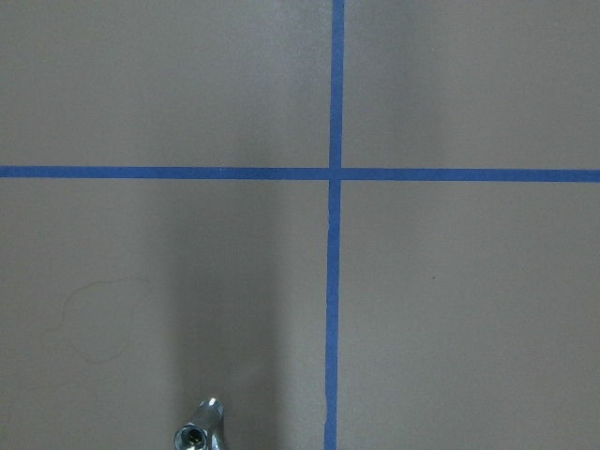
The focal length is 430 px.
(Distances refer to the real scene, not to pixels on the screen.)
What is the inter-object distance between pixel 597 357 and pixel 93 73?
1.573 feet

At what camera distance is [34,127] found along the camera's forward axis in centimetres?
37.0

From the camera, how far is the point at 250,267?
0.361m

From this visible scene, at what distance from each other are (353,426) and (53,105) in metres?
0.370

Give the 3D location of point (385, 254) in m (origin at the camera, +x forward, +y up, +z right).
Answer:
(0.356, -0.026, 0.070)

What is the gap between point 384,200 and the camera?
356 mm

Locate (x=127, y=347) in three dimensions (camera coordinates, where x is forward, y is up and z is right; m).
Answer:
(0.366, -0.105, -0.146)

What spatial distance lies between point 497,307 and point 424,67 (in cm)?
20.4

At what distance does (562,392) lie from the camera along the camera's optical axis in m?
0.349

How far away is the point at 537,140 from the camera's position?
35.0 centimetres

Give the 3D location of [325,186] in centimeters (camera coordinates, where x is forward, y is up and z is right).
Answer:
(35.8, 3.1, 2.1)

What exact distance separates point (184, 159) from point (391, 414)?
0.894 ft

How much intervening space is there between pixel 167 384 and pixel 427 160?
28.7 centimetres

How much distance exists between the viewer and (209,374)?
1.189ft

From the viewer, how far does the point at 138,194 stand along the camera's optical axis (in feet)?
1.201

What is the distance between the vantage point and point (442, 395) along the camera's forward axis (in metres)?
0.353

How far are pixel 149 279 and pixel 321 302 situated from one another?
14.6 centimetres

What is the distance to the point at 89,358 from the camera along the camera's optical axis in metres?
0.368
